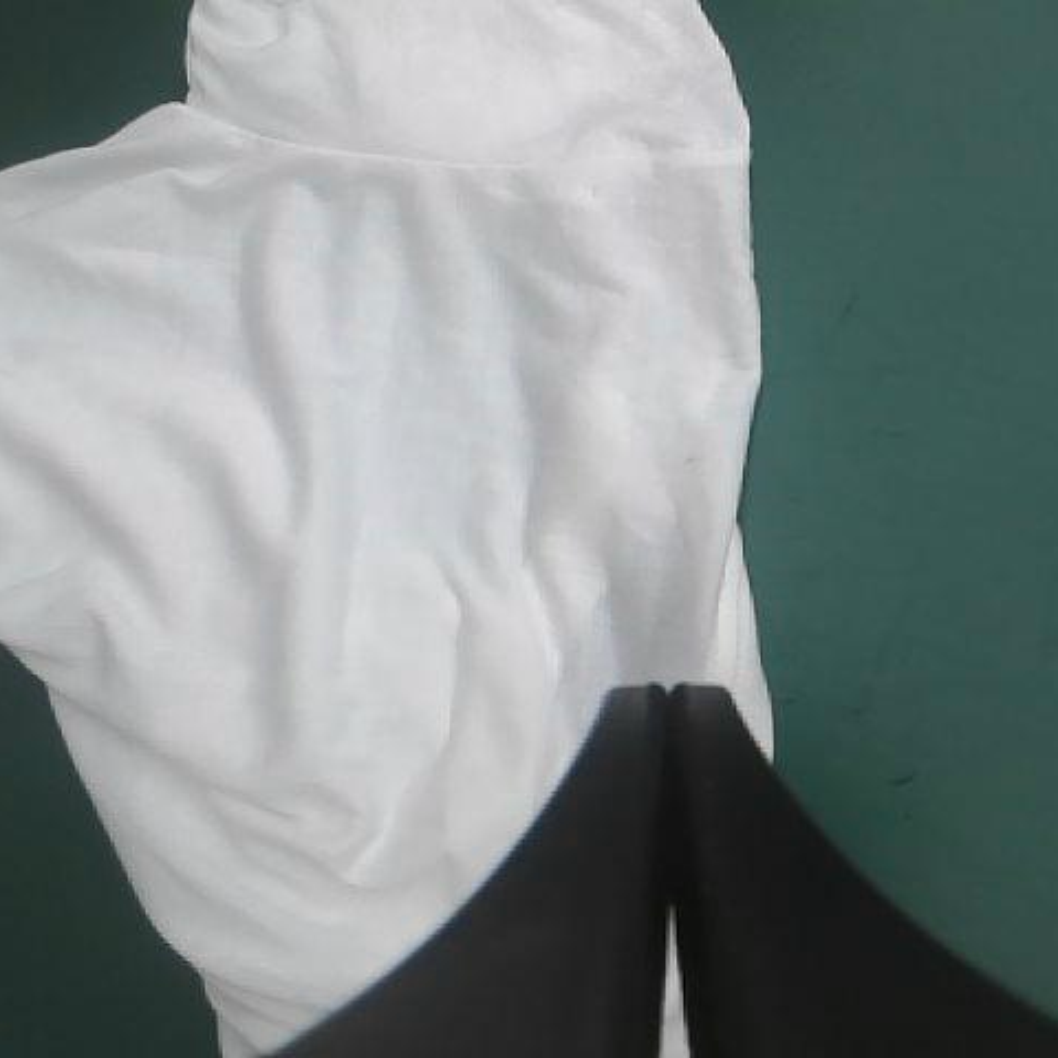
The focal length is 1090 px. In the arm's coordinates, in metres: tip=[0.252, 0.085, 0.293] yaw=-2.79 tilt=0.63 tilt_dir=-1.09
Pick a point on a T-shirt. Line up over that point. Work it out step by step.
T-shirt: pixel (364, 488)
Spot straight below the gripper: (711, 769)
Offset right in the picture ≈ -0.111 m
Offset up in the picture ≈ 0.084 m
Picture right, in the arm's axes = (cos(yaw), sin(yaw)) = (cos(-2.79), sin(-2.79)) = (-0.939, -0.344)
Picture up, in the arm's axes = (-sin(yaw), cos(yaw)) = (0.344, -0.939)
Move = offset right × picture right + offset up × picture up = -0.111 × (-0.939, -0.344) + 0.084 × (0.344, -0.939) = (0.133, -0.041) m
New position = tip + move = (0.252, 0.085) + (0.133, -0.041) = (0.385, 0.044) m
Distance to move = √(0.133² + (-0.041)²) = 0.139 m
Lined up already (within 0.02 m)? 0.139 ≥ 0.02, so no
